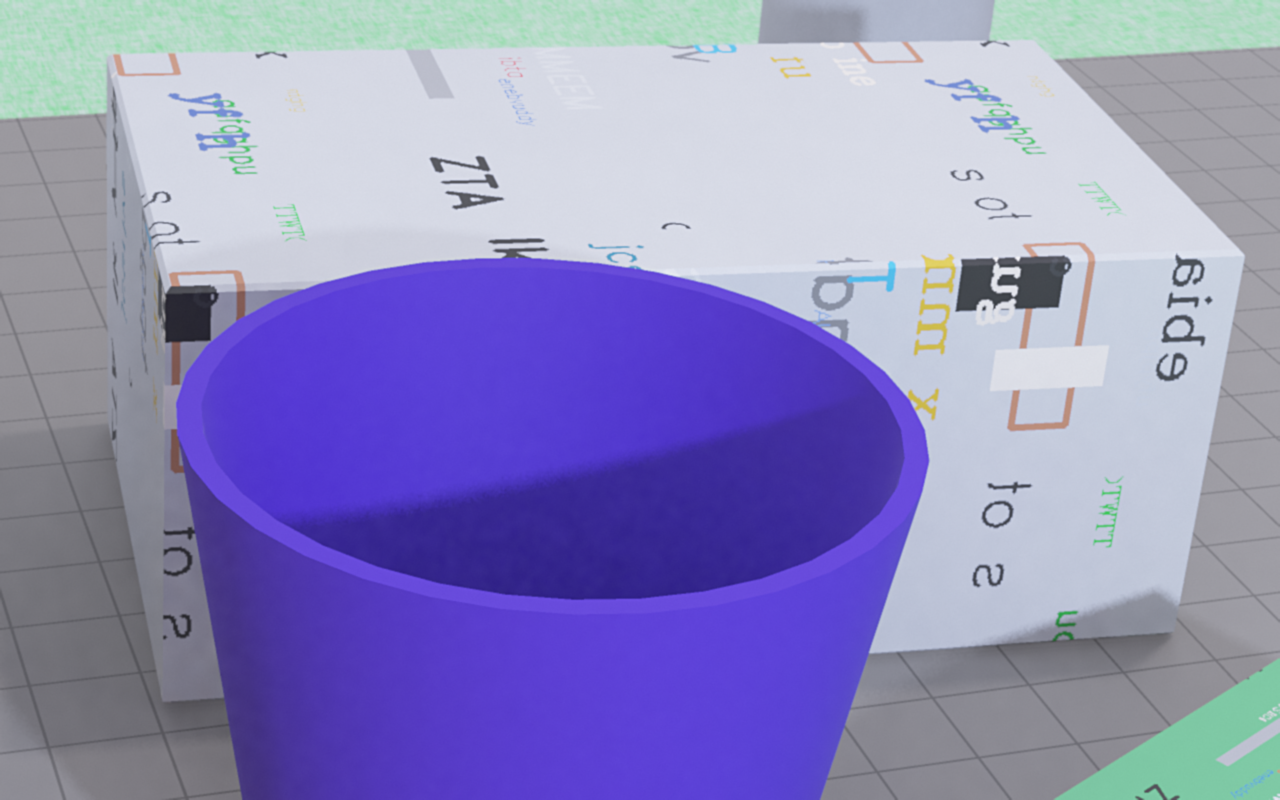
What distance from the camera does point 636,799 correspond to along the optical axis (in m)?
0.342

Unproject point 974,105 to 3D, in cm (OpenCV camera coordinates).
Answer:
(5.7, -5.0, 50.8)

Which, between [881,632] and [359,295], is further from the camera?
[881,632]

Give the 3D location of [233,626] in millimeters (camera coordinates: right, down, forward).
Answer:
(-47, 26, 351)

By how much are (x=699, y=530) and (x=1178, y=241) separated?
0.103 m

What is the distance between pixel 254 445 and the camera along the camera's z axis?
38.1 centimetres

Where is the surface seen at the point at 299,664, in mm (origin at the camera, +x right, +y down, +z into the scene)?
(-39, 30, 341)

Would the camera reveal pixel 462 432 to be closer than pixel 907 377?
Yes

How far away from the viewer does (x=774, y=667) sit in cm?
34.0

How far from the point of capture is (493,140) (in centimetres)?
47.8

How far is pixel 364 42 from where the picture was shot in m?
3.063

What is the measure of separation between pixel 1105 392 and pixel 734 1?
282.5cm

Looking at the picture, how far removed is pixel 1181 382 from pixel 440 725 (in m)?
0.177

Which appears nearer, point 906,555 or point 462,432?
point 462,432

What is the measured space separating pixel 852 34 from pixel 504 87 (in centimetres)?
15.5

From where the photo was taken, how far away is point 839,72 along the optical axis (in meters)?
0.516

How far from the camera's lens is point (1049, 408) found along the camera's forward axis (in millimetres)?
467

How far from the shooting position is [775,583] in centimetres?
33.3

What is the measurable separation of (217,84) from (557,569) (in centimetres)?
12.0

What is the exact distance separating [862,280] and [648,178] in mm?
42

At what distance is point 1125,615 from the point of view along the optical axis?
0.490 m
